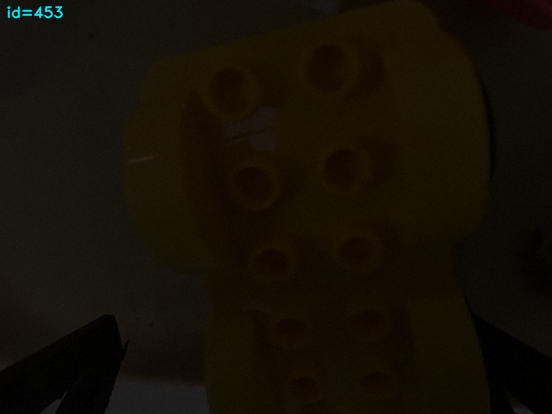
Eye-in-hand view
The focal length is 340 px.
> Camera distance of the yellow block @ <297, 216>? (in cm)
6.1 centimeters
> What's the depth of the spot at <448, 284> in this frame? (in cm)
6.4 centimeters
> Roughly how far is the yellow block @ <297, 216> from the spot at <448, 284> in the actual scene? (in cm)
3.2 centimeters
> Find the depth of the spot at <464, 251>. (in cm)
8.6 centimeters
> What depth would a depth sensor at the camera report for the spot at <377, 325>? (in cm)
6.6 centimeters
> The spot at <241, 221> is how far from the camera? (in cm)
6.2 centimeters
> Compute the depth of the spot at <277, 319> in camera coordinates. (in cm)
6.6 centimeters
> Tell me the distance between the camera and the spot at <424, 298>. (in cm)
6.4 centimeters
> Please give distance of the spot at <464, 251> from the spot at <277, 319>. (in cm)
5.3 centimeters
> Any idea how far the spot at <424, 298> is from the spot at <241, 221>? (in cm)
3.8 centimeters
